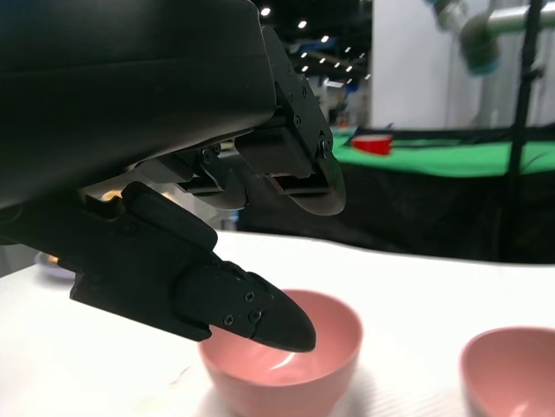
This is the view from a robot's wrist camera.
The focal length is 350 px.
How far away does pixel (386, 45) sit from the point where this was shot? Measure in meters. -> 2.114 meters
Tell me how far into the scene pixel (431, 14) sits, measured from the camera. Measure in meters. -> 1.997 meters
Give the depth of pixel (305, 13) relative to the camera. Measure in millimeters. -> 4217 millimeters
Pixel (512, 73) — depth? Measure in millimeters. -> 1628 millimeters
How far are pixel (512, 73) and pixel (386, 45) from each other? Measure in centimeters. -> 75.0 centimeters
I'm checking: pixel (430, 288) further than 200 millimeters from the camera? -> yes
